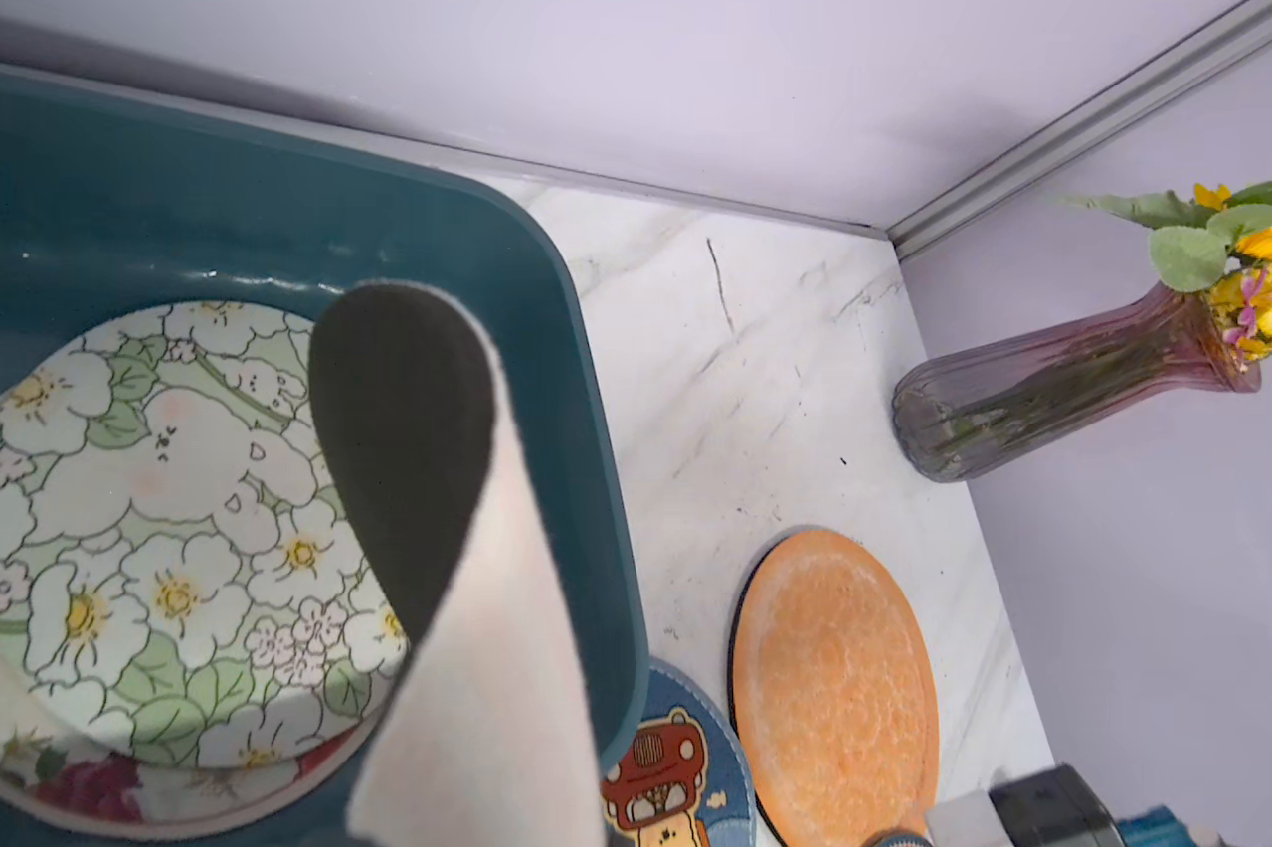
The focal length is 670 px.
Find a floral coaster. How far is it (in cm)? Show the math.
Position in the image: (142, 526)
Edge pixels: (98, 327), (230, 767)
Apparent size = √((230 − 98)² + (767 − 327)²) = 459 px
True size ≈ 16.4 cm
Distance from the camera = focal length × true size ÷ apparent size = 670 × 16.4 ÷ 459 = 23.9 cm
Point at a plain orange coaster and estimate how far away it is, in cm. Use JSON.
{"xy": [832, 691], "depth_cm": 44.8}
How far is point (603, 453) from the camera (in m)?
0.30
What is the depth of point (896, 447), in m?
0.57
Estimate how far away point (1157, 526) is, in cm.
55.4
